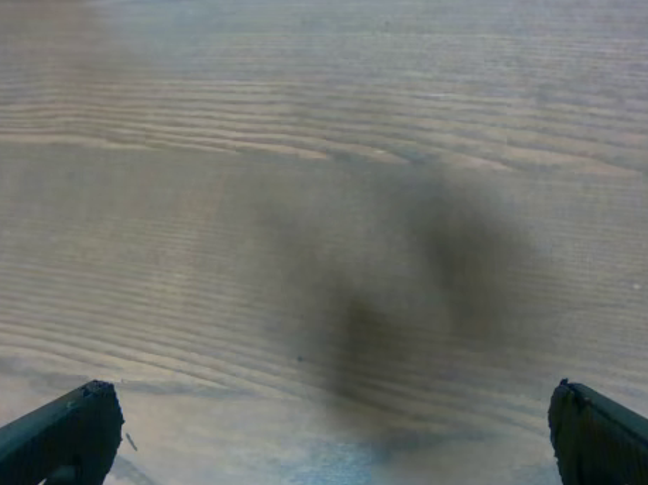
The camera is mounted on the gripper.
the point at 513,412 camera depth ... 10.2 inches.
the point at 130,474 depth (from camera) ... 10.9 inches.
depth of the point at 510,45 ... 15.0 inches.
